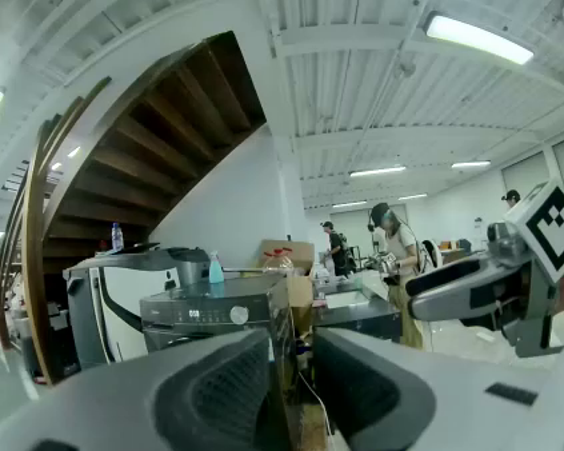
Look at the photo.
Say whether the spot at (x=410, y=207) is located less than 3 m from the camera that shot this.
no
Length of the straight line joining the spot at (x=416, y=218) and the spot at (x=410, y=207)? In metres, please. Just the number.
0.35
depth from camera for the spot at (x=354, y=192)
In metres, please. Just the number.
4.59
